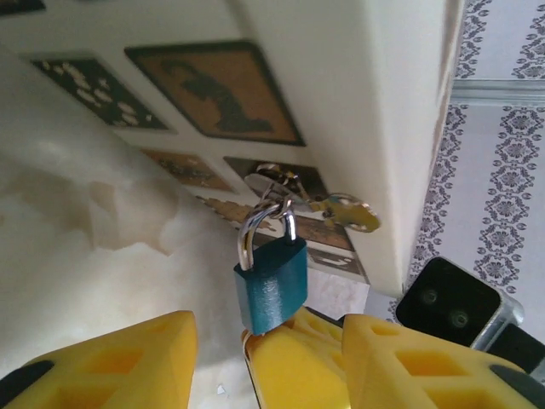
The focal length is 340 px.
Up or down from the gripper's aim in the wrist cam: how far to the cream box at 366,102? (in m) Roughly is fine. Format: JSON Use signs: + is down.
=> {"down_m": -0.06}
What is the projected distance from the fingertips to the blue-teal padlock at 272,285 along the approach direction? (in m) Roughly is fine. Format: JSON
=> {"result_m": 0.01}
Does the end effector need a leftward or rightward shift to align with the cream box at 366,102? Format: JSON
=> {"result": "right"}
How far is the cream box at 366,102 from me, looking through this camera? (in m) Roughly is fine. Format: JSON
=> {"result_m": 0.05}
